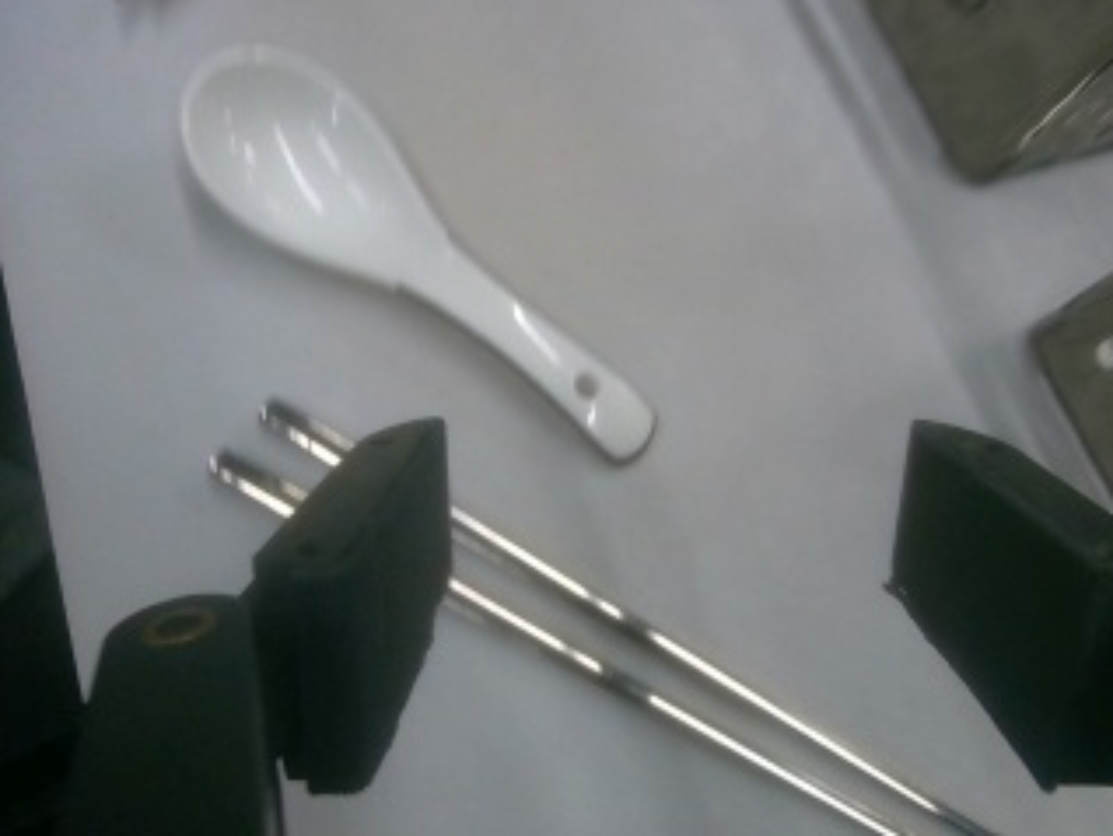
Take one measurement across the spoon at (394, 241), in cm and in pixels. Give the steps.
Physical size ≈ 13.6 cm
Edge pixels: (196, 72), (640, 452)
Size in the image = √((640 - 196)² + (452 - 72)²) = 584 px
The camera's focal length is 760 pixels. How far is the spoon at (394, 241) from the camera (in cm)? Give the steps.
Depth = focal length · physical size / size in the image = 760 · 13.6 / 584 = 17.7 cm
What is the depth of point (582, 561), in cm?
17.7
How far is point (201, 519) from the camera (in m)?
0.168
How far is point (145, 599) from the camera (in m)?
0.161
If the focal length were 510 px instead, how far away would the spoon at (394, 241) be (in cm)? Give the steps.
Depth = focal length · physical size / size in the image = 510 · 13.6 / 584 = 11.9 cm
